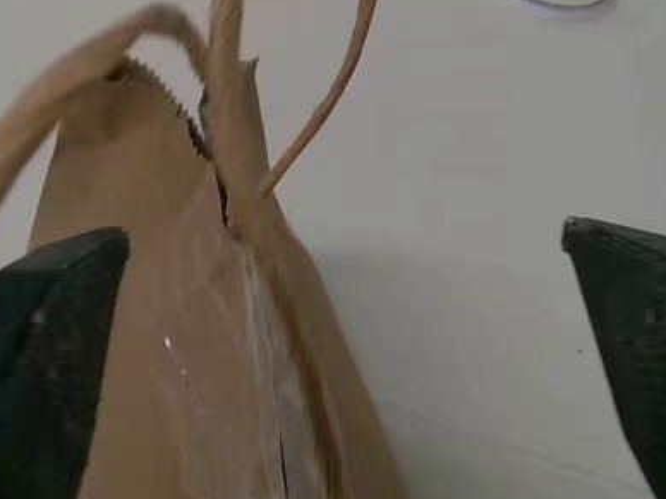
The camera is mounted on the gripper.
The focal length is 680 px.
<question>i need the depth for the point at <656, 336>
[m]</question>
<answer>0.083 m</answer>
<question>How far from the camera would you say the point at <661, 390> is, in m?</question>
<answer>0.082 m</answer>
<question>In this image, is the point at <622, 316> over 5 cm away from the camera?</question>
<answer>yes</answer>
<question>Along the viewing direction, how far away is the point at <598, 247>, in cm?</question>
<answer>9.8 cm</answer>
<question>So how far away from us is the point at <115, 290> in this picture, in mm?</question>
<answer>99 mm</answer>
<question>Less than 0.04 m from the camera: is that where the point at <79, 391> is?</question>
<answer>no</answer>
